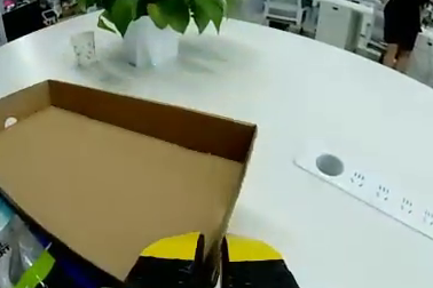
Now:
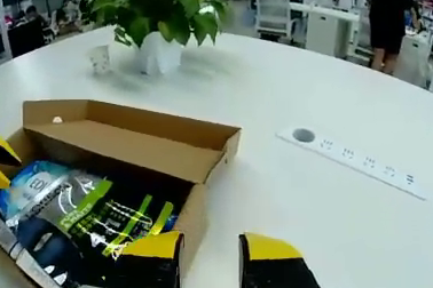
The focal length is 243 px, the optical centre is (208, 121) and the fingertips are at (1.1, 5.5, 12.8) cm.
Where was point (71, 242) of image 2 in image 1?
out of view
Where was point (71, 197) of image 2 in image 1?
[9, 267]
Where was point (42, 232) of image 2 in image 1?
out of view
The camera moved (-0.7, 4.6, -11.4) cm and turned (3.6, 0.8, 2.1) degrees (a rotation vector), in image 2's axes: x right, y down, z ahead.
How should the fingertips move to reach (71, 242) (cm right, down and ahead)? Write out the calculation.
Same point in image 1: out of view, so can't triangulate
Depth ≈ 16.6 cm
Right of the camera ≈ -11.8 cm
Down from the camera ≈ 10.5 cm
From the fingertips = (right, down, depth) − fingertips = (-11.8, 10.5, 16.6) − (1.1, 5.5, 12.8) = (-12.9, 5.0, 3.8) cm
Between the fingers? no
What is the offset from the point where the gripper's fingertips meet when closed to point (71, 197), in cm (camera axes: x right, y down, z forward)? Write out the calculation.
Same point in image 1: (9, 267)
Lens distortion: too large to triangulate
Depth ≈ 21.7 cm
Right of the camera ≈ -14.3 cm
Down from the camera ≈ 8.0 cm
From the fingertips = (right, down, depth) − fingertips = (-14.3, 8.0, 21.7) − (1.1, 5.5, 12.8) = (-15.4, 2.5, 8.9) cm
Between the fingers? no
